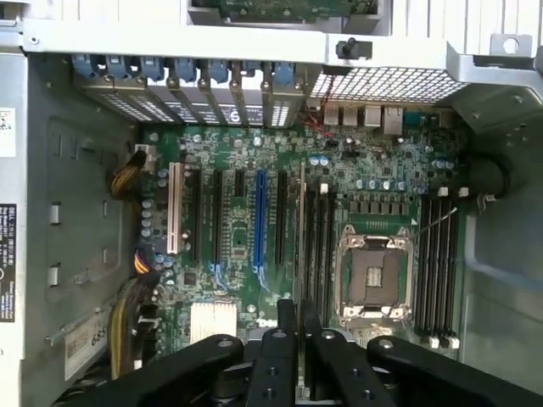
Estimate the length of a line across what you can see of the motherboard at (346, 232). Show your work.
True size: about 31.1 cm
Opposite edges: (141, 234), (458, 231)
Apparent size = sqrt((458 - 141)^2 + (234 - 231)^2) = 317 px
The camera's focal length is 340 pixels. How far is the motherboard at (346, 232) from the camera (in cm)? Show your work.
Distance = focal length * true size / apparent size = 340 * 31.1 / 317 = 33.4 cm
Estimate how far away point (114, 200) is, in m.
0.284
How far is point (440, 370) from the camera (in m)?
0.086
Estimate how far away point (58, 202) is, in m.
0.207
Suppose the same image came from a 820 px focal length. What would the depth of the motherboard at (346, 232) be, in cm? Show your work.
Distance = focal length * true size / apparent size = 820 * 31.1 / 317 = 80.4 cm
